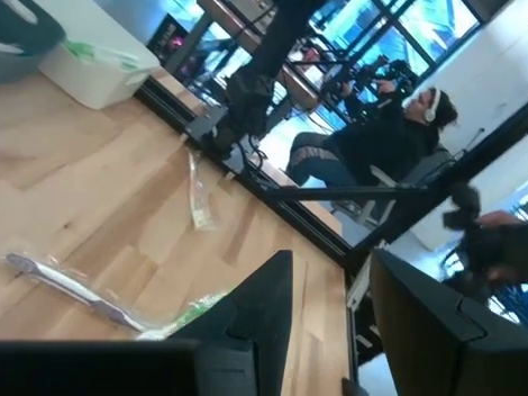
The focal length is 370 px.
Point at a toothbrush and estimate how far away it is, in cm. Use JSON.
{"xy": [38, 270], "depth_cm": 32.2}
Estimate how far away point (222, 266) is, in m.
0.51
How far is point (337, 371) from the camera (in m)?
0.53
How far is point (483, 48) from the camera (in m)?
4.08
